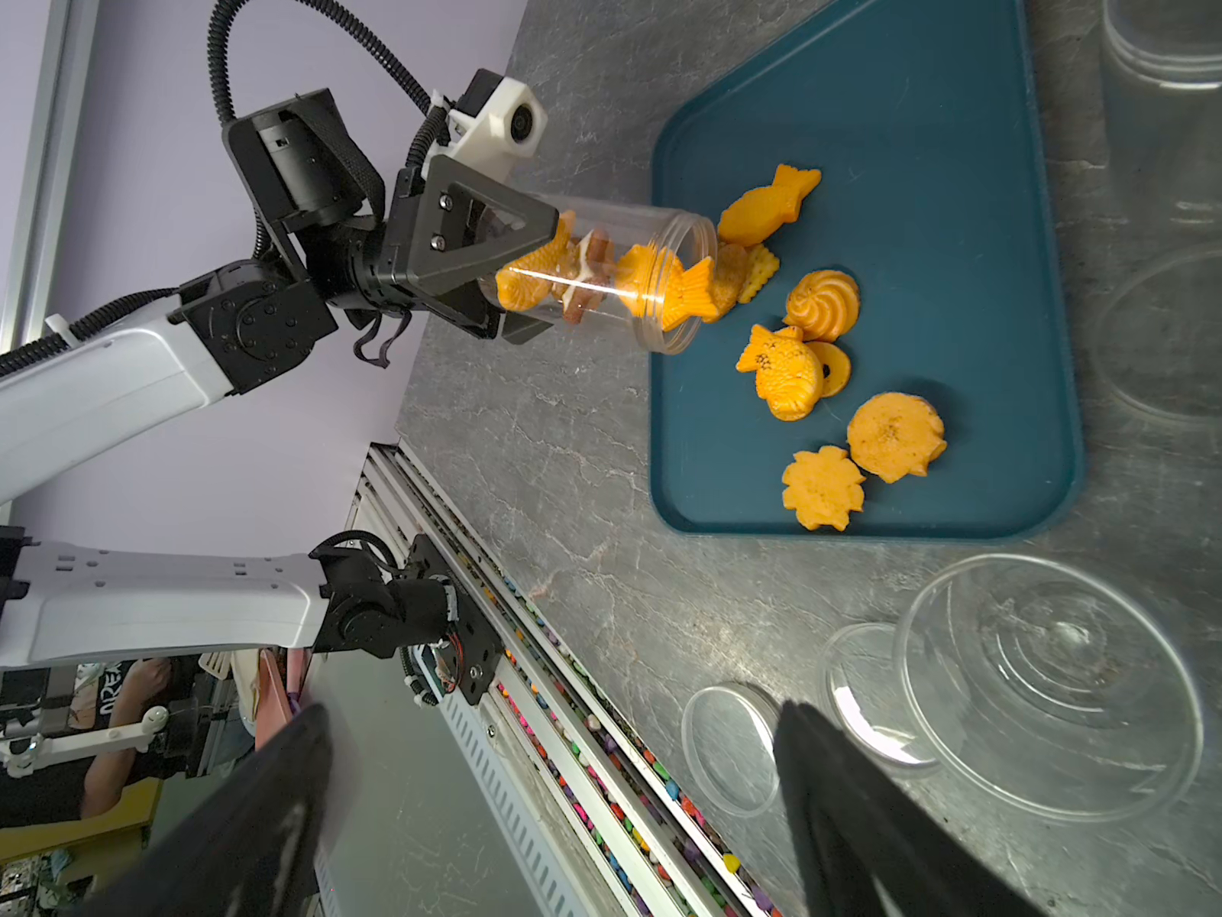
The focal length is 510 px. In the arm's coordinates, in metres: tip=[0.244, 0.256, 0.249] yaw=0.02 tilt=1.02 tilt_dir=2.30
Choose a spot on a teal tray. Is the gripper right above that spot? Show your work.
Teal tray: pixel (941, 160)
Going straight down, the gripper lands at: (905, 642)
Error right in the image ≈ 0.046 m
Error up in the image ≈ 0.229 m
Image right, in the arm's axes = (cos(yaw), sin(yaw)) = (cos(0.02), sin(0.02)) = (1.000, 0.020)
Image up, in the arm's axes = (-sin(yaw), cos(yaw)) = (-0.020, 1.000)
Move = error right * image right + error up * image up = 0.046 * (1.000, 0.020) + 0.229 * (-0.020, 1.000) = (0.041, 0.230) m
Target = tip + move = (0.244, 0.256) + (0.041, 0.230) = (0.285, 0.486) m
Length of the move = sqrt(0.041^2 + 0.230^2) = 0.234 m
Lined up (within 0.02 m)? 0.234 >= 0.02, so no
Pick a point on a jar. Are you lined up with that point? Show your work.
Jar: pixel (617, 270)
Going straight down, the gripper lands at: (905, 642)
Error right in the image ≈ -0.064 m
Error up in the image ≈ 0.159 m
Image right, in the arm's axes = (cos(yaw), sin(yaw)) = (cos(0.02), sin(0.02)) = (1.000, 0.020)
Image up, in the arm's axes = (-sin(yaw), cos(yaw)) = (-0.020, 1.000)
Move = error right * image right + error up * image up = -0.064 * (1.000, 0.020) + 0.159 * (-0.020, 1.000) = (-0.067, 0.158) m
Target = tip + move = (0.244, 0.256) + (-0.067, 0.158) = (0.177, 0.414) m
Length of the move = sqrt((-0.067)^2 + 0.158^2) = 0.172 m
Lined up (within 0.02 m)? 0.172 >= 0.02, so no
